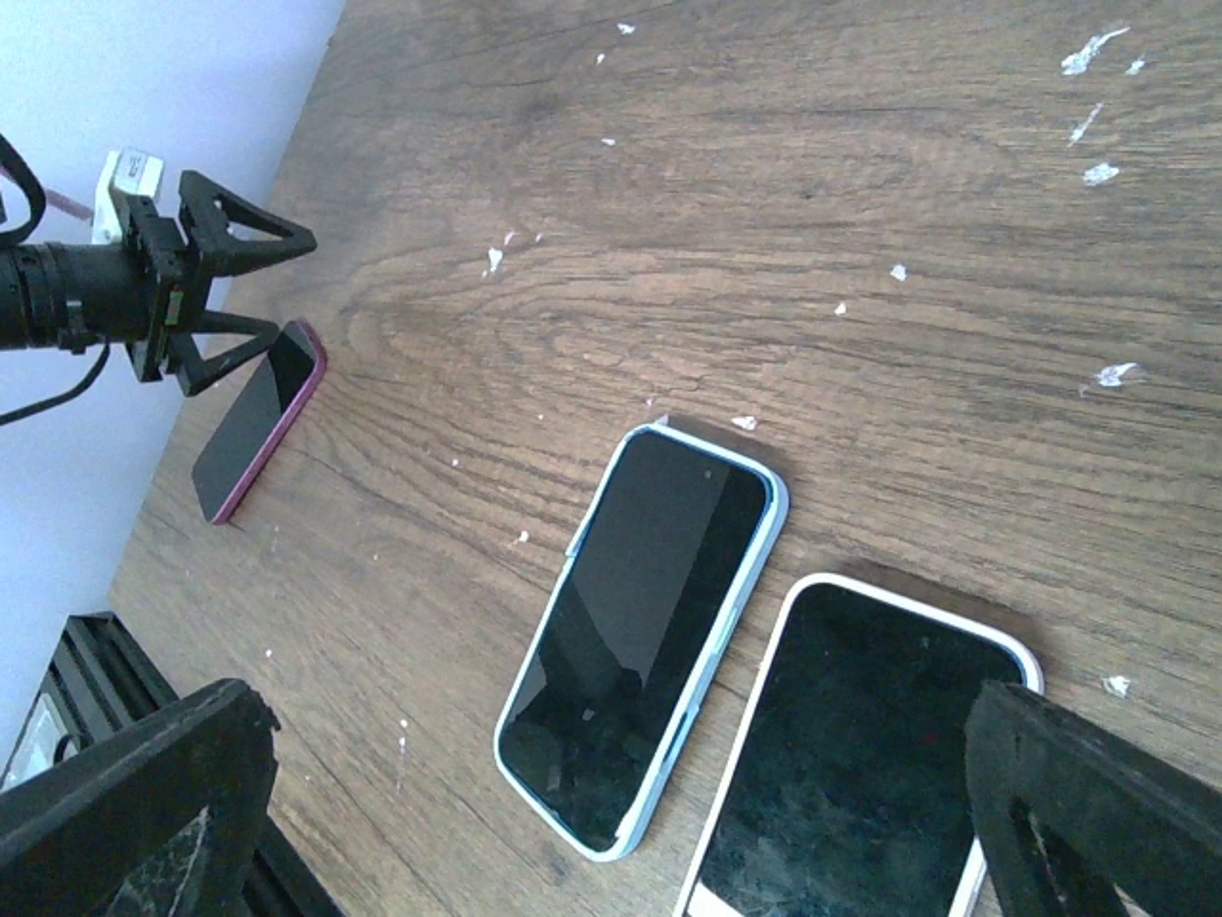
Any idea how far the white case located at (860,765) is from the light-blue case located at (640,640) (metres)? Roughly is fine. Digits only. 0.09
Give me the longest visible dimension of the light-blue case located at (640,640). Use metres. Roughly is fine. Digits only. 0.15
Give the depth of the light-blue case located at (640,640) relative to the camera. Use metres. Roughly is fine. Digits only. 0.27
